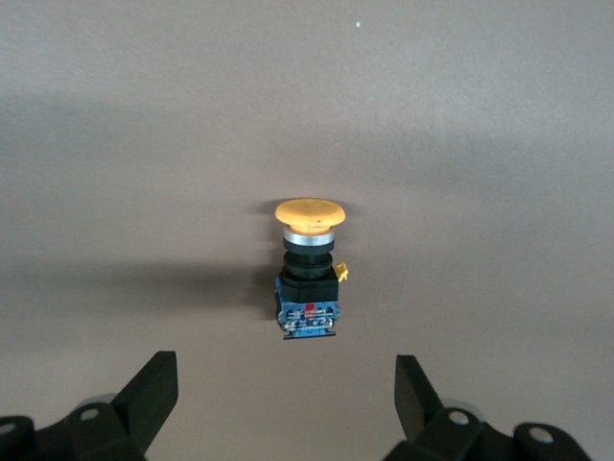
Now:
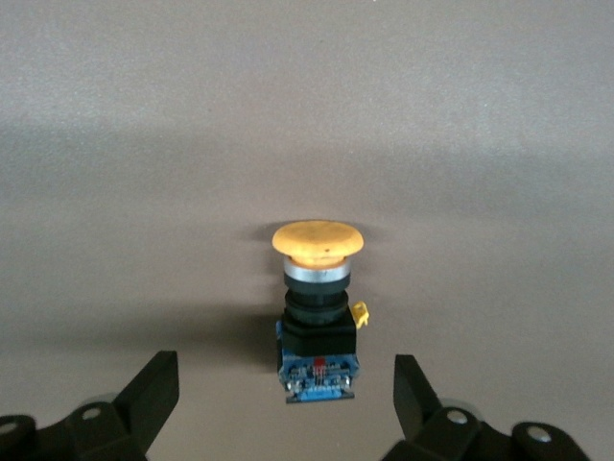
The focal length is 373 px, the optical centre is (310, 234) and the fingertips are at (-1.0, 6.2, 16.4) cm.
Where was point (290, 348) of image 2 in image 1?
[288, 297]
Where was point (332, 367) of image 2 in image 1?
[319, 311]
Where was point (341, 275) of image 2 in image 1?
[328, 240]
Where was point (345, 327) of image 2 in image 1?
[330, 280]
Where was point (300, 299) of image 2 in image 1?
[296, 258]
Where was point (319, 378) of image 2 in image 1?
[310, 320]
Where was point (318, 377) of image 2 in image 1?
[309, 319]
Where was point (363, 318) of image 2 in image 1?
[343, 274]
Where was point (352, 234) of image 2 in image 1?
[337, 210]
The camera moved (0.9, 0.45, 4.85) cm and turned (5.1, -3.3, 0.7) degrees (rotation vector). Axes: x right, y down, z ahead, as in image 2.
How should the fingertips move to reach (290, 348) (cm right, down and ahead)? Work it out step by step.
Same point in image 1: (288, 297)
Lens distortion: small
With the camera's turn undone = (288, 297) rotated by (-5.1, 3.3, -0.7) degrees = (310, 332)
Parallax in x = 310 − 290 = 20 px
Pixels from centre = 310 − 310 = 0 px
Depth = (focal length × move right − pixels from centre × move ahead) / parallax = (373 × 0.9 − 0 × 4.85) / 20 = (335.7 − 0) / 20 = 335.7 / 20 = 16.8 cm
Right of the camera = (x − centre x) × depth / focal length = (290 − 310) × 16.8 / 373 = -0.9 cm
Down from the camera = (y − centre y) × depth / focal length = (348 − 234) × 16.8 / 373 = 5.1 cm
From the fingertips = (right, down, depth) − fingertips = (-0.9, 5.1, 16.8) − (-1.0, 6.2, 16.4) = (0.1, -1.1, 0.4) cm
Between the fingers? maybe
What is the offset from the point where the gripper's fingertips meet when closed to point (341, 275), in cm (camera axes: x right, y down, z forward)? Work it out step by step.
Same point in image 1: (328, 240)
Lens distortion: small
With the camera's turn undone = (328, 240) rotated by (-5.1, 3.3, -0.7) degrees = (350, 273)
Parallax in x = 350 − 341 = 9 px, too small to triangulate
Estimated depth ≈ 15.3 cm
Right of the camera = (x − centre x) × depth / focal length = (341 − 310) × 15.3 / 373 = 1.3 cm
Down from the camera = (y − centre y) × depth / focal length = (275 − 234) × 15.3 / 373 = 1.7 cm
From the fingertips = (right, down, depth) − fingertips = (1.3, 1.7, 15.3) − (-1.0, 6.2, 16.4) = (2.3, -4.5, -1.1) cm
Between the fingers? no
